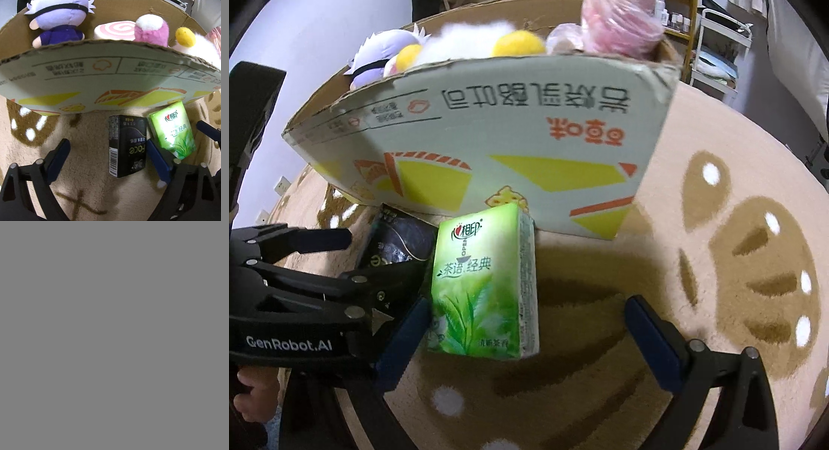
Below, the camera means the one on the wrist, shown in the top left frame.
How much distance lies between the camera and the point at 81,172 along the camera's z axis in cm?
11.1

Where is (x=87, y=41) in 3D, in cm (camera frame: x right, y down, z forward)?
(-0.7, -2.1, 2.7)

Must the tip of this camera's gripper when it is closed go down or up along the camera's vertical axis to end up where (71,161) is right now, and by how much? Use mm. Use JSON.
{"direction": "down", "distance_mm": 28}

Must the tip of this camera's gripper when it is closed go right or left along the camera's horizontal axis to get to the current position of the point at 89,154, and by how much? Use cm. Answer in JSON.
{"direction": "left", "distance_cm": 2.3}

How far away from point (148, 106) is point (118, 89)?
0.076 metres

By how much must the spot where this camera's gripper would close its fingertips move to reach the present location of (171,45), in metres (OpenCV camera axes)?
(0.135, -0.176, 0.037)

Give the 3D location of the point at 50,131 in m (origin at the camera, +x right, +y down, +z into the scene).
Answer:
(-0.079, 0.028, 0.120)

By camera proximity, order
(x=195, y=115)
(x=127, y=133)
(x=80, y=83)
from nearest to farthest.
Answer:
(x=80, y=83), (x=127, y=133), (x=195, y=115)

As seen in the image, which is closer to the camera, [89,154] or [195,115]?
[89,154]

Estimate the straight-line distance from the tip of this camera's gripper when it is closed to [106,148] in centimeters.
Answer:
1.4

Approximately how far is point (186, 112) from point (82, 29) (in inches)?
9.14

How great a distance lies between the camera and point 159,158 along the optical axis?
7.8cm

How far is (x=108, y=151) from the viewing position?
0.122 m

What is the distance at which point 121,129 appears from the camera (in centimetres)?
9.7

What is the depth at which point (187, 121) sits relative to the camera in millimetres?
109

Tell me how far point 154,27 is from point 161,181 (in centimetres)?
18.2

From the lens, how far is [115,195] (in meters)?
0.104

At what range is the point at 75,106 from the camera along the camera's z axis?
9.5cm

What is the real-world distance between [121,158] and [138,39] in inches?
4.11

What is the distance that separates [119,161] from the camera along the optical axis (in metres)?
0.091

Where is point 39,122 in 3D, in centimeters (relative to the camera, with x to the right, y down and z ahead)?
(-9.7, 1.6, 12.0)

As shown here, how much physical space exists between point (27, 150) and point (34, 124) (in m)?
0.040

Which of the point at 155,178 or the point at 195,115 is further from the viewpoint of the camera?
the point at 195,115

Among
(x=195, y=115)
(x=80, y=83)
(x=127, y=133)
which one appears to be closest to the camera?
(x=80, y=83)

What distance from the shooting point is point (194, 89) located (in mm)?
78

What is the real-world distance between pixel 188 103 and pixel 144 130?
0.116 metres

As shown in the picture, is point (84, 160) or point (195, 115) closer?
point (84, 160)
